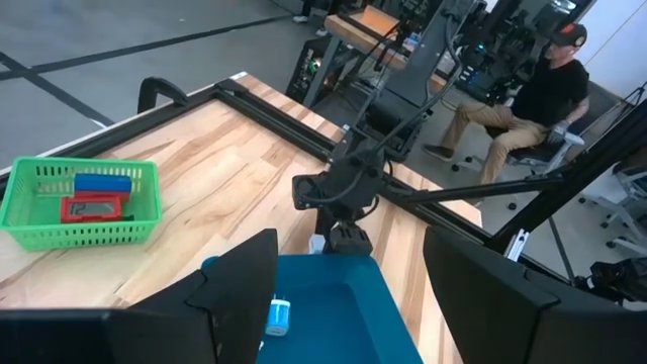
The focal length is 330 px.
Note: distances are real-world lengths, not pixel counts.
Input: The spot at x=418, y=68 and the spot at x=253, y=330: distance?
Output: 43.1 cm
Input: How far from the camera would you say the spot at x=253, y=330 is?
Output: 8.1 cm
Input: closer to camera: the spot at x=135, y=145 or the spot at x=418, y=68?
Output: the spot at x=418, y=68
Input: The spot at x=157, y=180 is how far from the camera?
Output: 45.2 cm
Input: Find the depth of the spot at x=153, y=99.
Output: 67.0 cm
